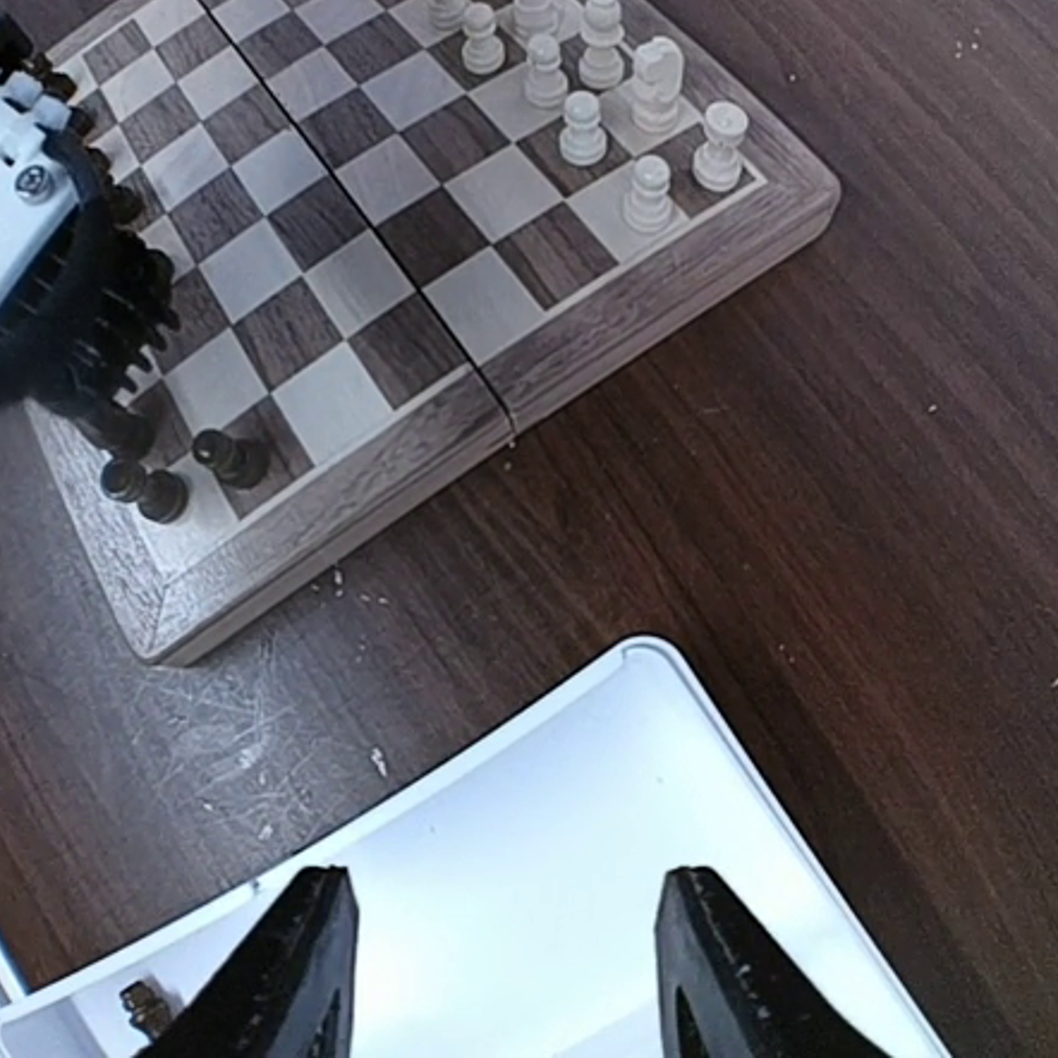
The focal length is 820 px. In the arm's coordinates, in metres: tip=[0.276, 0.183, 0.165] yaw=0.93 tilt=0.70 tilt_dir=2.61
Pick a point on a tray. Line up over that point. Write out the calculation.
Tray: at (532, 829)
Where the gripper would land: (551, 789)
Error right in the image ≈ -0.006 m
Error up in the image ≈ -0.013 m
Image right, in the arm's axes = (cos(yaw), sin(yaw)) = (cos(0.93), sin(0.93)) = (0.598, 0.802)
Image up, in the arm's axes = (-sin(yaw), cos(yaw)) = (-0.802, 0.598)
Move = error right * image right + error up * image up = -0.006 * (0.598, 0.802) + (-0.013) * (-0.802, 0.598) = (0.007, -0.013) m
New position = tip + move = (0.276, 0.183) + (0.007, -0.013) = (0.283, 0.170) m
Distance to move = sqrt(0.007^2 + (-0.013)^2) = 0.015 m
Lined up before the move (within 0.02 m)? 0.015 < 0.02, so yes
